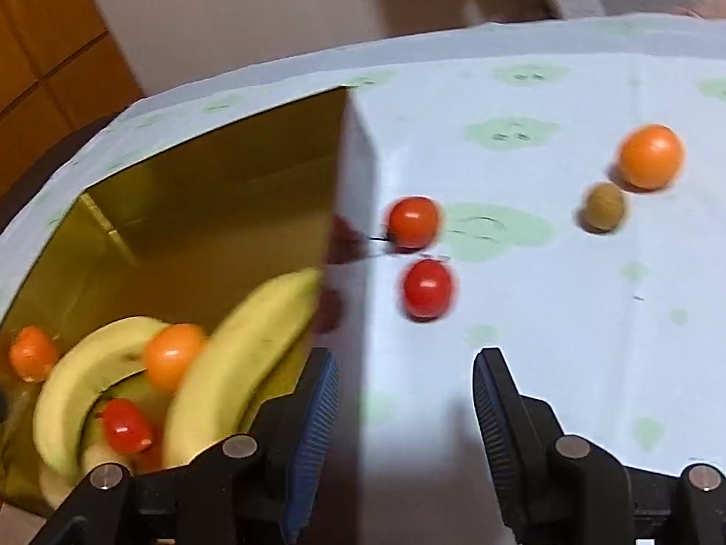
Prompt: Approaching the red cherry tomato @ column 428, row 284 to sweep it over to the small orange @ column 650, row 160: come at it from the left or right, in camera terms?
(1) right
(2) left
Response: (2)

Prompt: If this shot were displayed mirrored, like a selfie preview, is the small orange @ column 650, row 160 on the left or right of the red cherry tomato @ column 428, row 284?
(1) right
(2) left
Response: (2)

